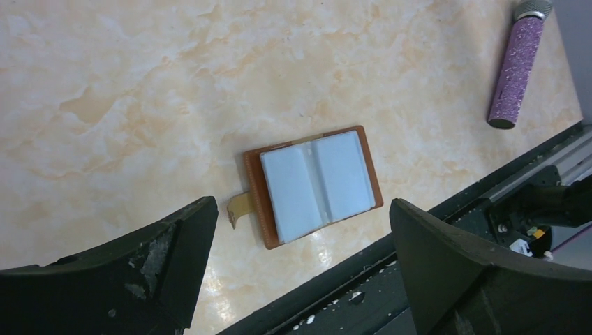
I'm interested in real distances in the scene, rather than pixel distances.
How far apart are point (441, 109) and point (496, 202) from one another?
0.567 ft

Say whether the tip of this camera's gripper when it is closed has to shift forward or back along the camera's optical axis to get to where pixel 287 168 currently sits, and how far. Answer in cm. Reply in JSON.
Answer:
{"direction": "forward", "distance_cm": 16.5}

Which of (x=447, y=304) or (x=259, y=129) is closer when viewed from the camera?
(x=447, y=304)

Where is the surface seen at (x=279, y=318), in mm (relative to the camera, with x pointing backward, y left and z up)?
(-327, 23, -164)

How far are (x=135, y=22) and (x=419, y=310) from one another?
324mm

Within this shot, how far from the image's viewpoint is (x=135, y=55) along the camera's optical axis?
280 millimetres

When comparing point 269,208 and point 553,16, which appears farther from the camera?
point 553,16

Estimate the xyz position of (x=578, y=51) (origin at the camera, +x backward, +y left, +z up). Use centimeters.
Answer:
(-58.1, -53.9, 22.6)

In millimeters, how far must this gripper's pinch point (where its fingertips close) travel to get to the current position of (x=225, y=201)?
175

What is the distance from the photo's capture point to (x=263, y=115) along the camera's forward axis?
0.327 metres

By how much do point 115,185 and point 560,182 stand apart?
68.2 cm

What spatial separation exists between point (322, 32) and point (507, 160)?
0.370 metres

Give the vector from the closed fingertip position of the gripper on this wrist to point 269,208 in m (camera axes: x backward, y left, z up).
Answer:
(-0.158, 0.032, -0.022)

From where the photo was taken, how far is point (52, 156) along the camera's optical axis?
250 mm

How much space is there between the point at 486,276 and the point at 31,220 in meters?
0.315

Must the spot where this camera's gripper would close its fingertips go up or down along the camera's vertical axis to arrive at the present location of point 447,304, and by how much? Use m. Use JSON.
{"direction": "down", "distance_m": 0.022}

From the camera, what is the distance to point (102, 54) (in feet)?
0.883

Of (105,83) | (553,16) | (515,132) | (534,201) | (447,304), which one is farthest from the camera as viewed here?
(553,16)

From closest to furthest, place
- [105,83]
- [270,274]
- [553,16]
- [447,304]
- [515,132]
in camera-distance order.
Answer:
[447,304] < [105,83] < [270,274] < [515,132] < [553,16]

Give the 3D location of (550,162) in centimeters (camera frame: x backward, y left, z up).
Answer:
(-53.6, -44.9, 1.0)

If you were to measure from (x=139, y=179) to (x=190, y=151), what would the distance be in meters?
0.051

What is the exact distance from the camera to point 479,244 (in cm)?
8.7

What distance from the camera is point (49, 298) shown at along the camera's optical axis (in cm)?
5.3

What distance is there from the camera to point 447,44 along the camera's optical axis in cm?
44.8

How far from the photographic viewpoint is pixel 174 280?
4.01 inches

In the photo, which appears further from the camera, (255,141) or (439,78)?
(439,78)

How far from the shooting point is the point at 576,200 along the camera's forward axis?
39.8 cm
